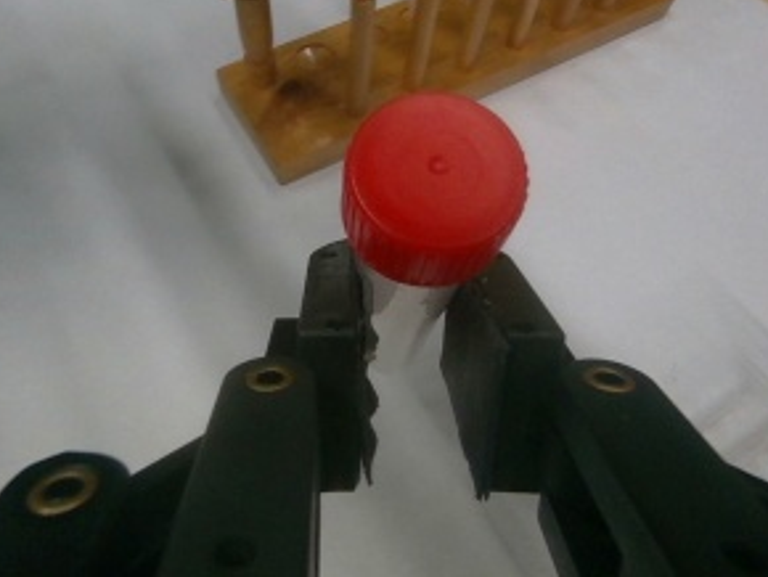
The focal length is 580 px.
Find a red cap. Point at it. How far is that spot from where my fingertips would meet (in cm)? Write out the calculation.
Where the fingertips would meet: at (393, 302), depth ≈ 11.2 cm
Red cap: at (438, 178), depth ≈ 5.5 cm
Ahead = object depth - fingertip depth = 5.5 - 11.2 = -5.7 cm
Right of the fingertips ≈ 0.0 cm
Down from the fingertips ≈ -1.6 cm
Total distance = √(ahead² + right² + down²) = √((-5.7)² + 0.0² + (-1.6)²) = 5.9 cm
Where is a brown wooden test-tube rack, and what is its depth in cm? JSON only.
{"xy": [467, 41], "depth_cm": 26.0}
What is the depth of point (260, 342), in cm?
22.0
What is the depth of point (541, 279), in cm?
23.6
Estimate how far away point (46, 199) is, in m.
0.25
